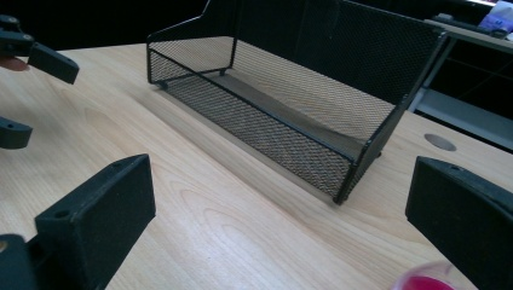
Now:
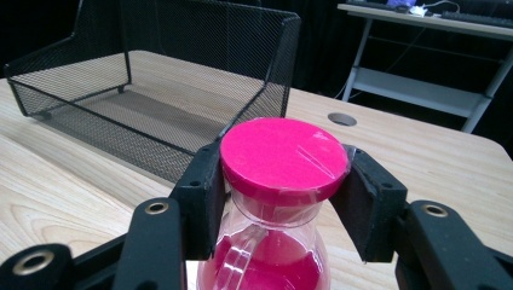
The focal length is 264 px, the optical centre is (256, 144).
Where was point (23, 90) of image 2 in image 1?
[156, 57]
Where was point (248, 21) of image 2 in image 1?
[384, 26]
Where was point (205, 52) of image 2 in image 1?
[322, 50]
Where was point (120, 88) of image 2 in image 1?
[222, 71]
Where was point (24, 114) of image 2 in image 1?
[149, 80]
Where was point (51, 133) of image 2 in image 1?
[170, 103]
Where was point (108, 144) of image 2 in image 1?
[228, 123]
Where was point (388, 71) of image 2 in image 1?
[461, 98]
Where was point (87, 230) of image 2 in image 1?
[218, 201]
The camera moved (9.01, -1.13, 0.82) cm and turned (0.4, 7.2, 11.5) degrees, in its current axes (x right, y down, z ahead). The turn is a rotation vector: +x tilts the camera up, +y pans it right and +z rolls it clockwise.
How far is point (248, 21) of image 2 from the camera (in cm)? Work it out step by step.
Same point in image 1: (384, 26)
Lens distortion: small
Corrected for the turn = (384, 26) rotated by (-0.4, -7.2, -11.5) degrees = (321, 15)
Disparity in x = 321 - 248 = 73 px
Pixels from centre = 321 - 256 = 65 px
Depth = (focal length * move right - pixels from centre * move ahead) / disparity = (264 * 9.01 - 65 * 0.82) / 73 = (2378.64 - 53.3) / 73 = 2325.34 / 73 = 31.9 cm
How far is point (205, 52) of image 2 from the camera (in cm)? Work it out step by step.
Same point in image 1: (322, 50)
Lens distortion: small
Corrected for the turn = (322, 50) rotated by (-0.4, -7.2, -11.5) degrees = (268, 46)
Disparity in x = 268 - 205 = 63 px
Pixels from centre = 268 - 256 = 12 px
Depth = (focal length * move right - pixels from centre * move ahead) / disparity = (264 * 9.01 - 12 * 0.82) / 63 = (2378.64 - 9.84) / 63 = 2368.8 / 63 = 37.6 cm
